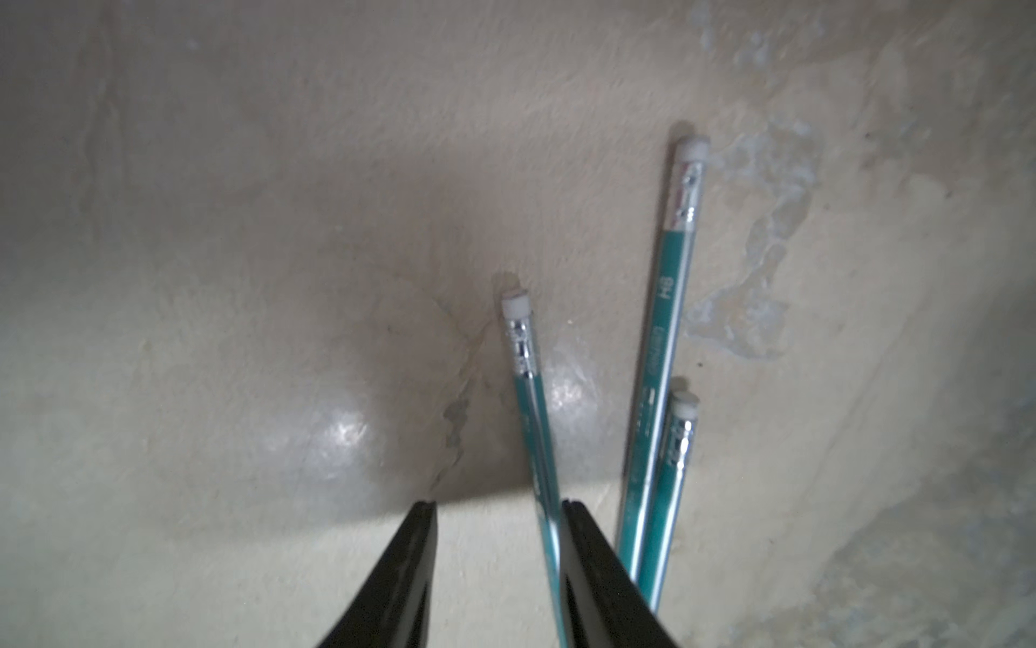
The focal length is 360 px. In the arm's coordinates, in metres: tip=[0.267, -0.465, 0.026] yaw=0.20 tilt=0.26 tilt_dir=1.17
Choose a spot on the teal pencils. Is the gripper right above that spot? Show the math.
Teal pencils: pixel (670, 314)
Where the gripper would land: (503, 508)
Gap right in the picture ≈ 0.040 m
Gap up in the picture ≈ 0.051 m
Picture right, in the arm's axes = (cos(yaw), sin(yaw)) = (cos(0.20), sin(0.20)) = (0.980, 0.199)
Picture up, in the arm's axes = (-sin(yaw), cos(yaw)) = (-0.199, 0.980)
Move = gap right * picture right + gap up * picture up = 0.040 * (0.980, 0.199) + 0.051 * (-0.199, 0.980) = (0.029, 0.058) m
Goal = tip + move = (0.267, -0.465) + (0.029, 0.058) = (0.296, -0.407) m
Distance to move = sqrt(0.029^2 + 0.058^2) = 0.065 m
Lined up (within 0.02 m)? 0.065 >= 0.02, so no
